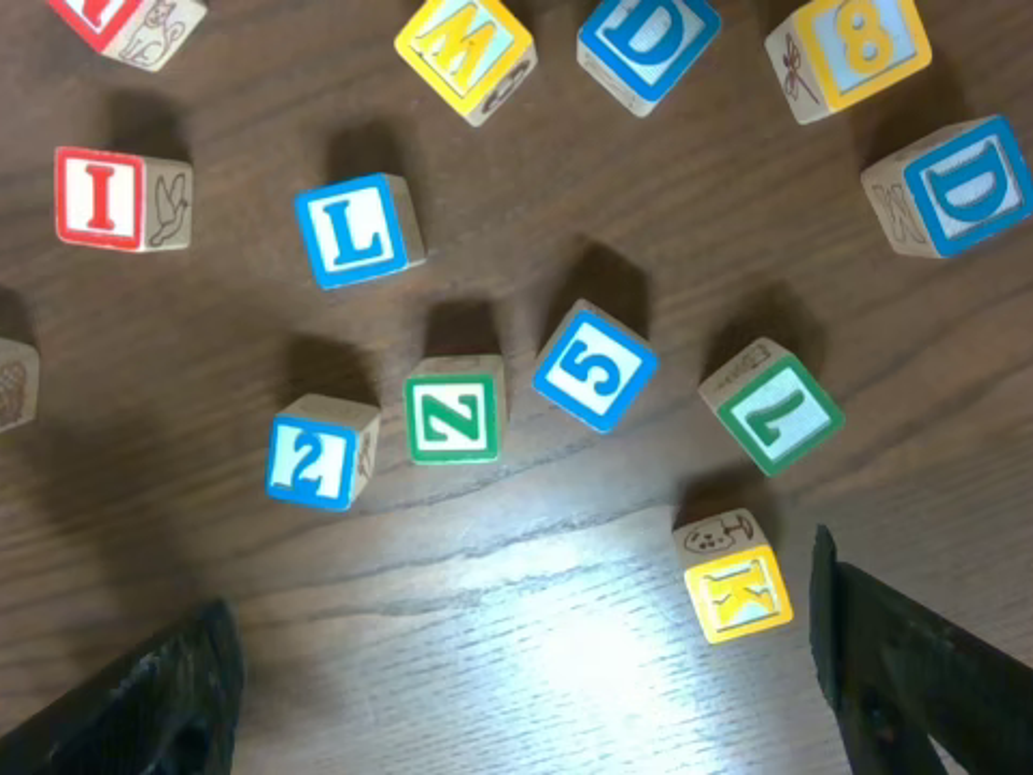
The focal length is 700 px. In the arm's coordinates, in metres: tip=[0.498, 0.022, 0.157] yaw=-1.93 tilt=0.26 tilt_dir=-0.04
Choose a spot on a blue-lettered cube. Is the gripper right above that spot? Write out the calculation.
Blue-lettered cube: pixel (597, 364)
Spot straight below the gripper: (546, 400)
Error right in the picture ≈ 0.017 m
Error up in the picture ≈ 0.018 m
Picture right, in the arm's axes = (cos(yaw), sin(yaw)) = (cos(-1.93), sin(-1.93)) = (-0.352, -0.936)
Picture up, in the arm's axes = (-sin(yaw), cos(yaw)) = (0.936, -0.352)
Move = error right * picture right + error up * picture up = 0.017 * (-0.352, -0.936) + 0.018 * (0.936, -0.352) = (0.011, -0.022) m
New position = tip + move = (0.498, 0.022) + (0.011, -0.022) = (0.509, 0.000) m
Distance to move = sqrt(0.011^2 + (-0.022)^2) = 0.025 m
Lined up (within 0.02 m)? 0.025 >= 0.02, so no
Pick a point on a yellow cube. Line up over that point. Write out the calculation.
Yellow cube: pixel (726, 558)
Spot straight below the gripper: (546, 400)
Error right in the picture ≈ 0.061 m
Error up in the picture ≈ -0.046 m
Picture right, in the arm's axes = (cos(yaw), sin(yaw)) = (cos(-1.93), sin(-1.93)) = (-0.352, -0.936)
Picture up, in the arm's axes = (-sin(yaw), cos(yaw)) = (0.936, -0.352)
Move = error right * picture right + error up * picture up = 0.061 * (-0.352, -0.936) + (-0.046) * (0.936, -0.352) = (-0.065, -0.041) m
New position = tip + move = (0.498, 0.022) + (-0.065, -0.041) = (0.433, -0.019) m
Distance to move = sqrt((-0.065)^2 + (-0.041)^2) = 0.077 m
Lined up to begin with (within 0.02 m)? 0.077 >= 0.02, so no
